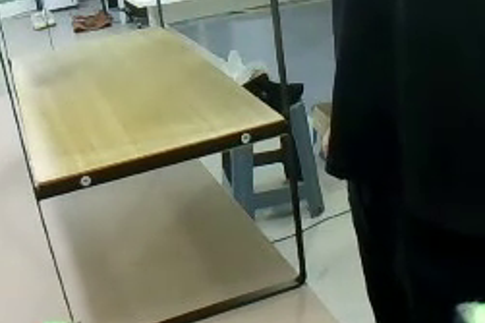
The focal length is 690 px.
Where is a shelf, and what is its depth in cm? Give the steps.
Pixel: (132, 107)
Edge pixels: (21, 131), (228, 75)
Apparent size = sqrt((228 - 21)^2 + (131 - 75)^2) = 214 px
Real size: about 20.2 cm
Depth = focal length * real size / apparent size = 690 * 20.2 / 214 = 65.1 cm
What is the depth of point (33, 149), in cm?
55.4
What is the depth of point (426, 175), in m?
0.71
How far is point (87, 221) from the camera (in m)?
0.77
